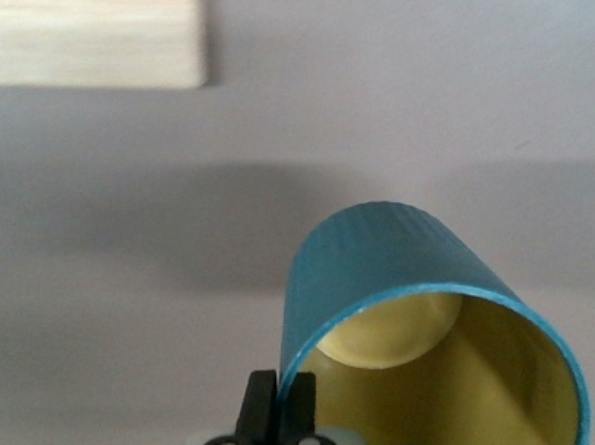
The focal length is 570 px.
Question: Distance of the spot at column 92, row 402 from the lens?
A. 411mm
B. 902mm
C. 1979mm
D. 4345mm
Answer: A

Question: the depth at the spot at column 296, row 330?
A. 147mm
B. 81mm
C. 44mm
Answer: A

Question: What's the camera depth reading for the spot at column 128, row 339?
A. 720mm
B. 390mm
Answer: B

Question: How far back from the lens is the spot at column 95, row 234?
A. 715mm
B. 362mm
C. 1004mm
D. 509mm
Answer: B

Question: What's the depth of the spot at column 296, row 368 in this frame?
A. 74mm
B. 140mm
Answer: B

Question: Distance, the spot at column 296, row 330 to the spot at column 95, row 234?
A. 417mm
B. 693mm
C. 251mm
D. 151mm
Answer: C

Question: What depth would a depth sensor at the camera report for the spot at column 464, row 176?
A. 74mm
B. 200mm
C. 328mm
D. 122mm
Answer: C

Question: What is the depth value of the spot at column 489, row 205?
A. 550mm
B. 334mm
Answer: B

